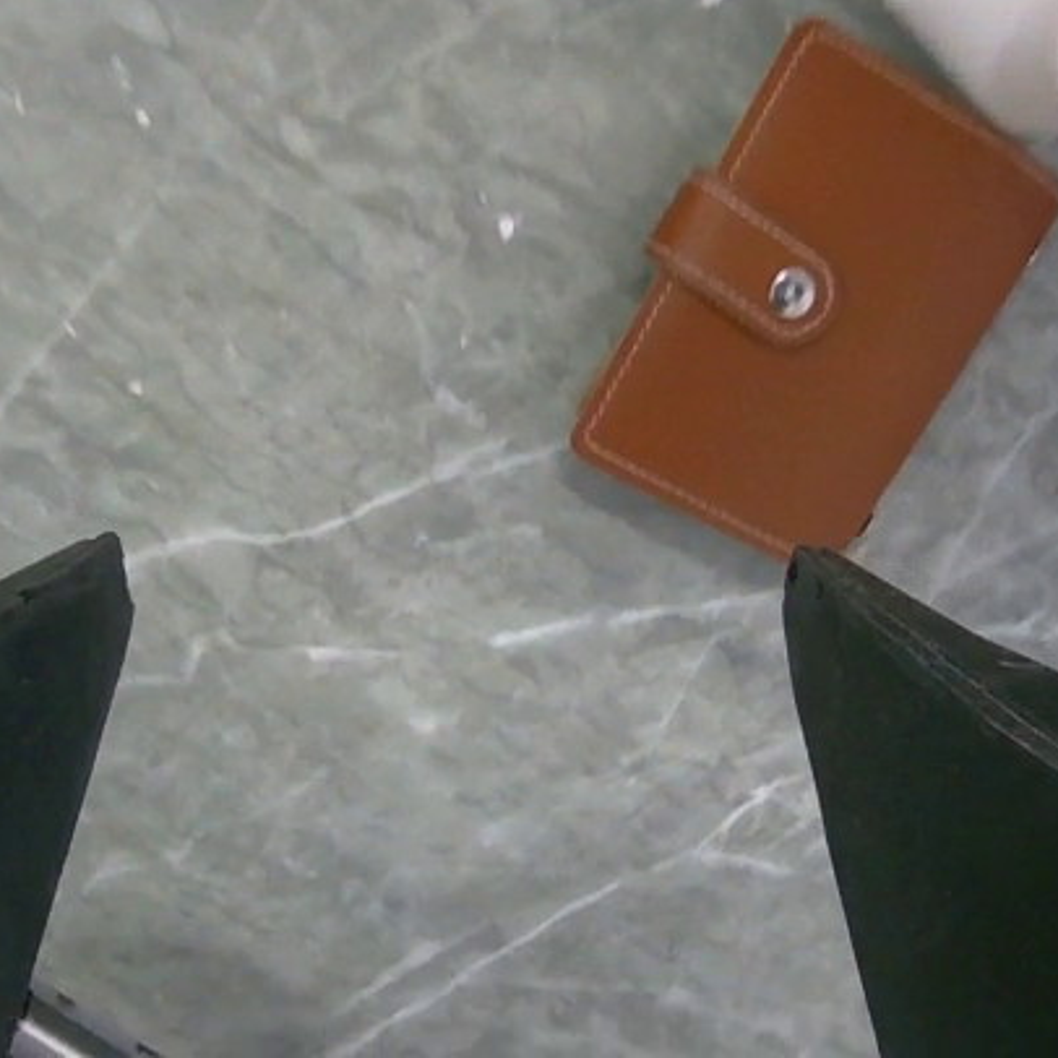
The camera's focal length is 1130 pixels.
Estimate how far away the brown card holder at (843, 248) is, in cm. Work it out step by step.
Physical span ≈ 10.2 cm
Edges: (681, 506), (934, 95)
Span in the image = √((934 - 681)² + (506 - 95)²) = 483 px
Depth = focal length × physical span / span in the image = 1130 × 10.2 / 483 = 23.9 cm
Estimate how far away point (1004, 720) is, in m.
0.086
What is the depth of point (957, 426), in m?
0.278
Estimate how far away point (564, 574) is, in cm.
27.1
